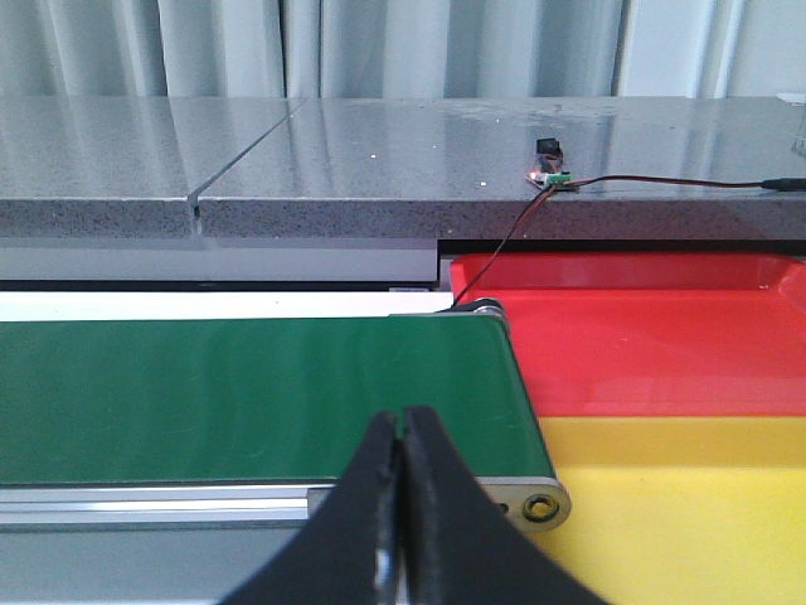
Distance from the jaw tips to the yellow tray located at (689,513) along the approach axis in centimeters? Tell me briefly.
Close to 17.7 cm.
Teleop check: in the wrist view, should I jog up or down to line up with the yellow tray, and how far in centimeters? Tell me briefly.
About 16.1 cm down.
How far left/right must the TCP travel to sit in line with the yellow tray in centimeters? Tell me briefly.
It's 15.2 cm to the right.
